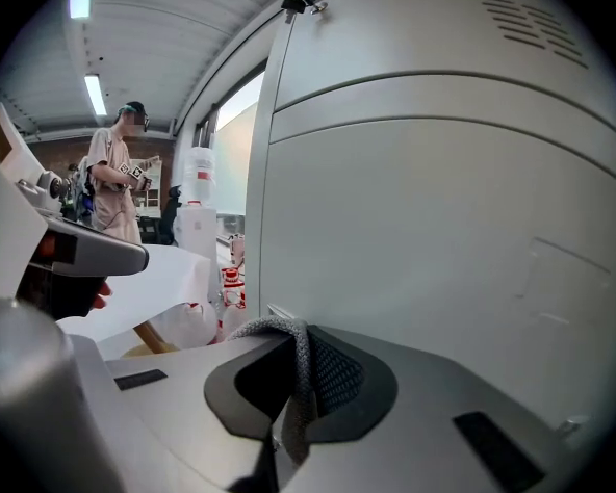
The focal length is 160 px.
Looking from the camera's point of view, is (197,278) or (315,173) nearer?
(315,173)

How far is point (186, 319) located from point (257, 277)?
0.65 m

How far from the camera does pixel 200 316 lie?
56.8cm

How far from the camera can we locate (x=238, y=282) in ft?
2.55

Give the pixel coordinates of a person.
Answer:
(118, 175)

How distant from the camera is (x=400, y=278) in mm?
71

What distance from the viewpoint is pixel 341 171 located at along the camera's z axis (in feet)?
0.27

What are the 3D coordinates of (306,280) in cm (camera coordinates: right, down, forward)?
(-0.1, 2.4, 11.0)

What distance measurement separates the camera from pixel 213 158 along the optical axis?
1.08m

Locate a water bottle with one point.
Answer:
[196, 186]

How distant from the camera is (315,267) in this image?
104mm

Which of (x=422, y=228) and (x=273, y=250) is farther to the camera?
(x=273, y=250)

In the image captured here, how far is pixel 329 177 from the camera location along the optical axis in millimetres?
89

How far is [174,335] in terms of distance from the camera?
48.6 centimetres

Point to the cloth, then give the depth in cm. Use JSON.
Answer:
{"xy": [298, 379], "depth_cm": 8.3}

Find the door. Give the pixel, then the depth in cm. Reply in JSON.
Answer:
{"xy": [447, 218], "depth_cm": 5.5}

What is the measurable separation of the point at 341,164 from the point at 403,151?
34mm

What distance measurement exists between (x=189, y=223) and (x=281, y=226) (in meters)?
1.23

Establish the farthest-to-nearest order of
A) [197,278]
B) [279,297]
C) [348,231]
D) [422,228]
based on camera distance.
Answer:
1. [197,278]
2. [279,297]
3. [348,231]
4. [422,228]

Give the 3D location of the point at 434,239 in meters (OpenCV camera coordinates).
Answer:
(0.057, -0.003, 0.060)

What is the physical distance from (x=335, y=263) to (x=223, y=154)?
2.41m
